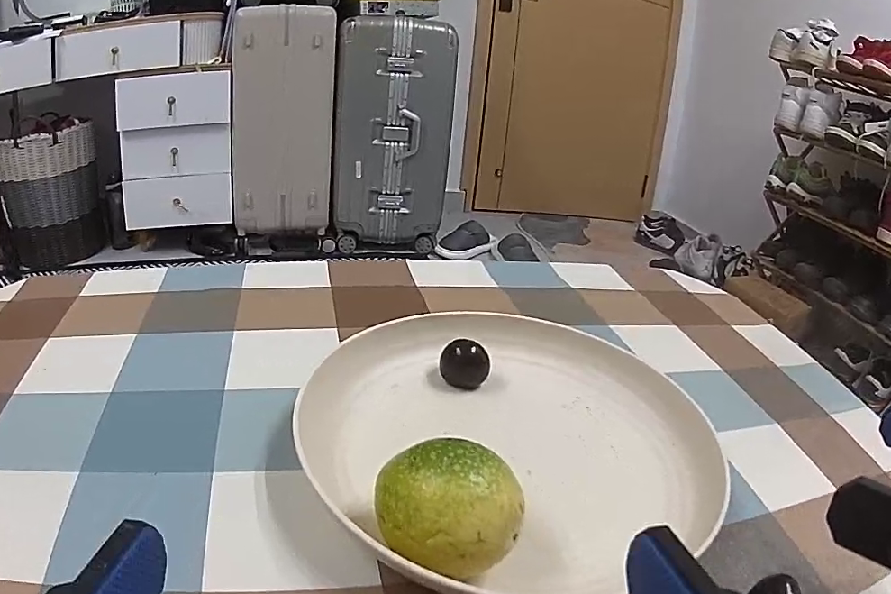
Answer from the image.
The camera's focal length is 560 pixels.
- Find the distance between the green-yellow fruit and the camera.
- 20.0 cm.
- Find the distance between the cream plate and the camera.
- 29.3 cm.
- Find the distance between the dark plum and the camera.
- 33.0 cm.
- What's the grasp width for the green-yellow fruit?
- 6.1 cm.
